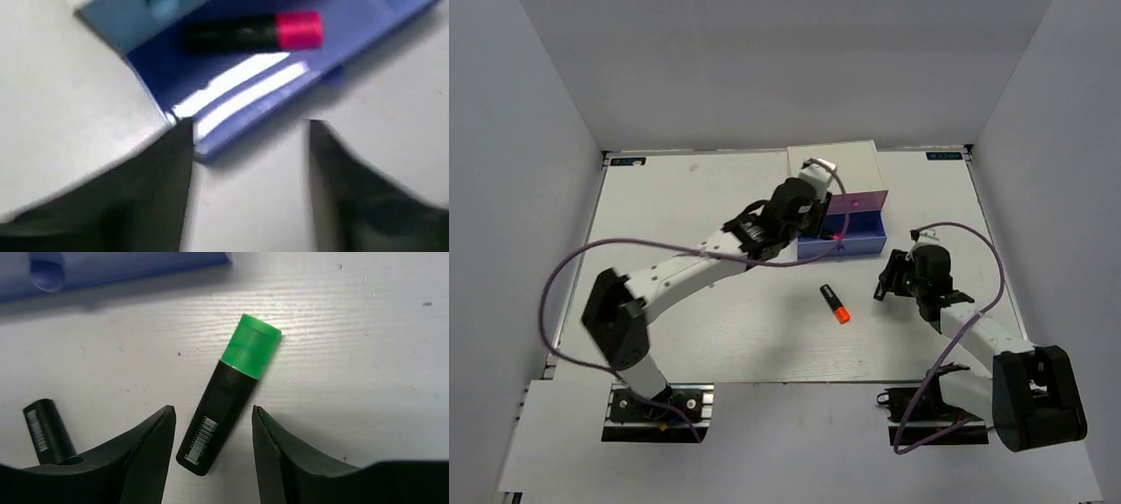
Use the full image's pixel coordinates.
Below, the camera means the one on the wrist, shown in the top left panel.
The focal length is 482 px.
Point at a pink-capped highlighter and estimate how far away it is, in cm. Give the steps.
Location: (252, 32)
Edge pixels: (182, 38), (322, 29)
Apparent span = √((322 - 182)² + (38 - 29)²) = 140 px
True span ≈ 10.6 cm
Depth = focal length × true span / apparent span = 482 × 10.6 / 140 = 36.5 cm
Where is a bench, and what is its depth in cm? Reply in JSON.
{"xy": [7, 97], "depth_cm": 36.6}
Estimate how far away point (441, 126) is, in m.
0.369
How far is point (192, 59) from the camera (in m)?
0.373
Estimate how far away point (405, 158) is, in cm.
36.3
